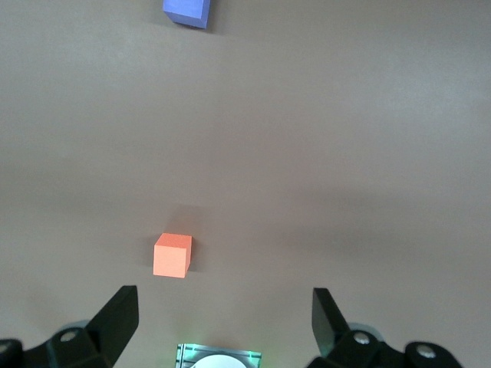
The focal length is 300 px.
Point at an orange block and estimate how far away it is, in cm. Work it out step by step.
Position in the image: (171, 255)
Opposite edges: (170, 277), (174, 234)
Apparent span = √((174 − 170)² + (277 − 234)²) = 43 px
Real span ≈ 8.3 cm
Distance = focal length × real span / apparent span = 300 × 8.3 / 43 = 57.9 cm
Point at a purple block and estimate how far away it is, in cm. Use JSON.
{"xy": [186, 11], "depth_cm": 44.9}
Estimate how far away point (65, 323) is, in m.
0.66
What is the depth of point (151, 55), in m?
0.52
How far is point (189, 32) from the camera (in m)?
0.51
